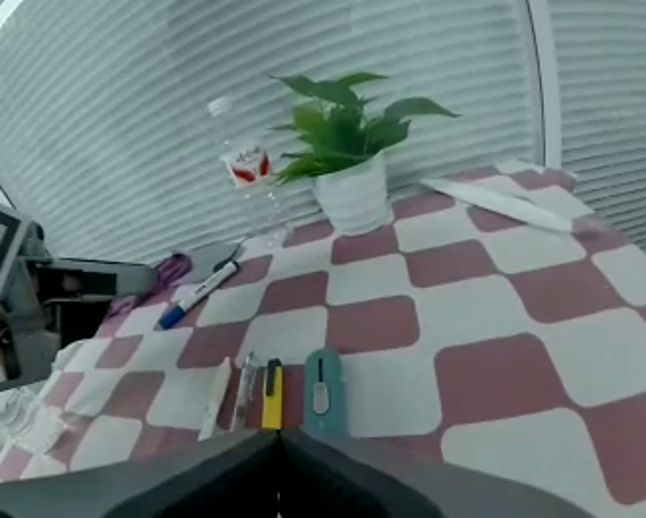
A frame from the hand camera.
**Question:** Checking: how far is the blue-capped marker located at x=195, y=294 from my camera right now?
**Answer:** The depth is 395 mm.

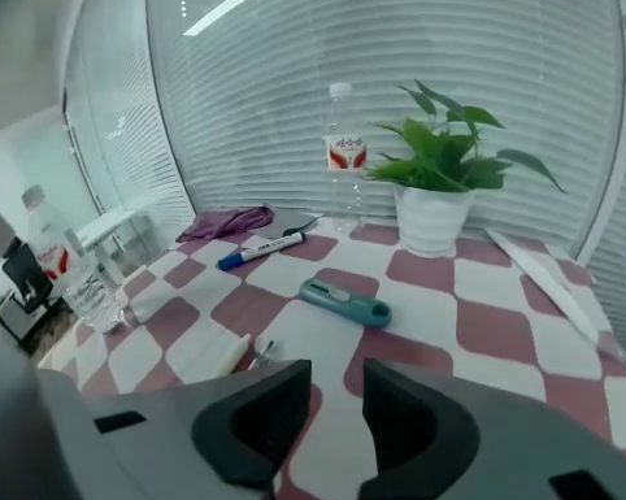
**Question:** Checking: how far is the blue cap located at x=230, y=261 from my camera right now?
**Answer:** The depth is 301 mm.

